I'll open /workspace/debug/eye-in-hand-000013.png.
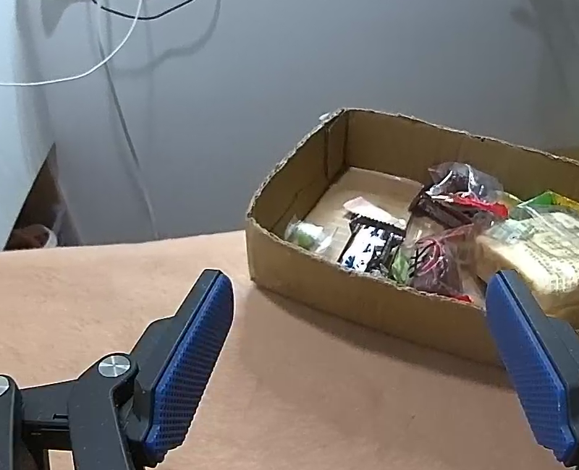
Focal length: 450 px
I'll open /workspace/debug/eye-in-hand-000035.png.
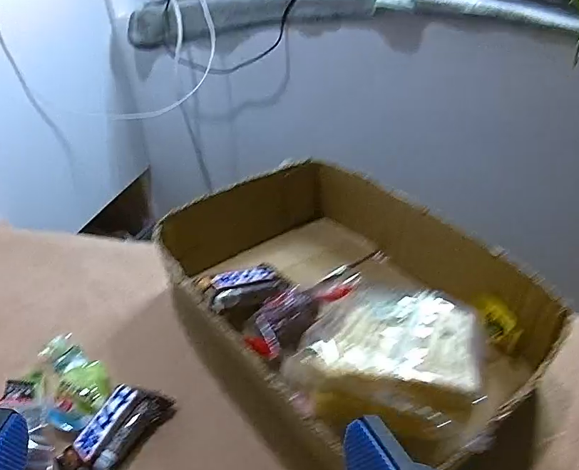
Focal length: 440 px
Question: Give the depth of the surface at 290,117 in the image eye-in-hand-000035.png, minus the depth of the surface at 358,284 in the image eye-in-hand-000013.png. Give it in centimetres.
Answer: 48.1 cm.

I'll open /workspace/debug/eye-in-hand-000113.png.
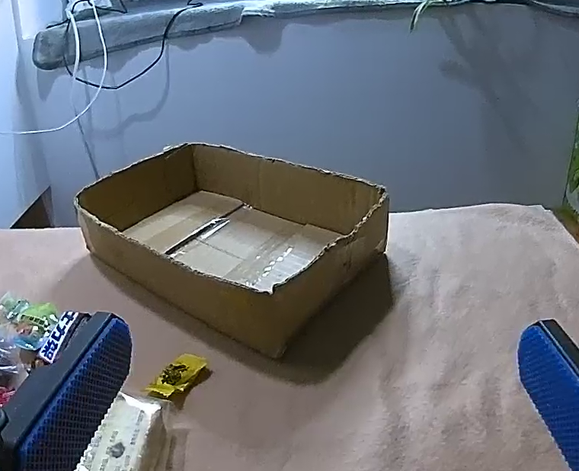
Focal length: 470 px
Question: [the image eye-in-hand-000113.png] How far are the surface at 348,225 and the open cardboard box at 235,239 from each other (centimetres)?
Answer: 10.9 cm.

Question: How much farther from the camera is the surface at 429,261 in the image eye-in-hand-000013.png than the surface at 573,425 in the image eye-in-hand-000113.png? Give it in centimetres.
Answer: 17.9 cm.

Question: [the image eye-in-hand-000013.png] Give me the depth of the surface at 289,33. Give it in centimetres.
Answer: 61.9 cm.

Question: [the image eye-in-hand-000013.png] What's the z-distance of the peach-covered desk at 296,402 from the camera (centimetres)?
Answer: 24.6 cm.

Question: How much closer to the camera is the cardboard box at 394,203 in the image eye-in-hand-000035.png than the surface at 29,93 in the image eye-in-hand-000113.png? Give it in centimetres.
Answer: 47.7 cm.

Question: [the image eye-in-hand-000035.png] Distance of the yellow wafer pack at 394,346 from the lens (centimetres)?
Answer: 19.9 cm.

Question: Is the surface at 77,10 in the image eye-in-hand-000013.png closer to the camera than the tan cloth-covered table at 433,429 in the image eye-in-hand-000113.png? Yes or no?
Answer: No.

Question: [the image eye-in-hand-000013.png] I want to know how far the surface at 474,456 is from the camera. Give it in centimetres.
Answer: 21.1 cm.

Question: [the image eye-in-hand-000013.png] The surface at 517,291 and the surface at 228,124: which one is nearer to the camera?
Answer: The surface at 517,291.

